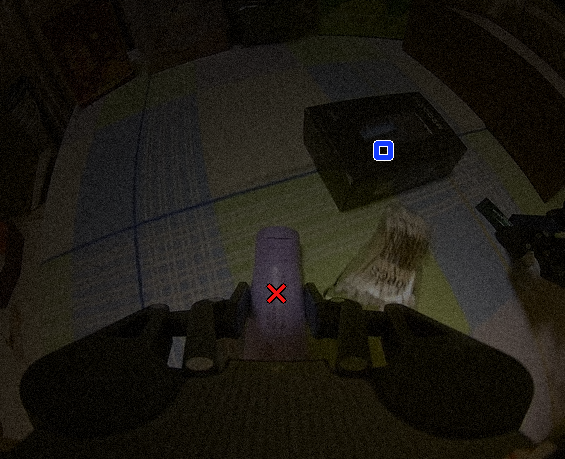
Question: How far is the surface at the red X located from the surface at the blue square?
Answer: About 12.6 centimetres, straight-line.

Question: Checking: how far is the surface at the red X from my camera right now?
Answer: About 13.7 centimetres.

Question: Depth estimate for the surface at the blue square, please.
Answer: Estimated at 17.6 centimetres.

